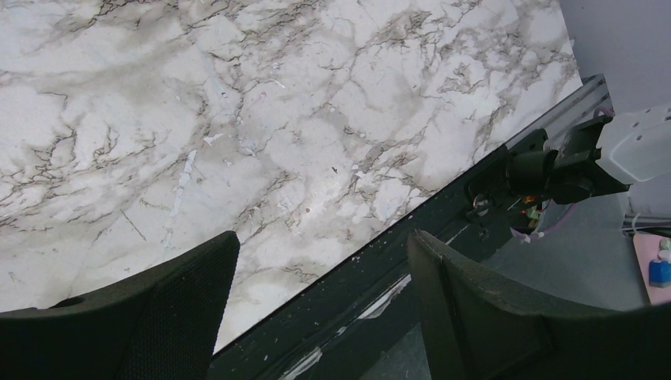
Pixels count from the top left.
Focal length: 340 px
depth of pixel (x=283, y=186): 34.8 cm
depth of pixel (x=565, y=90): 58.3 cm
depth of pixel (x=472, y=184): 46.5 cm
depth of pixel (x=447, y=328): 10.1 cm
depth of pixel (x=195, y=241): 30.9 cm
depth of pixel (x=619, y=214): 66.5 cm
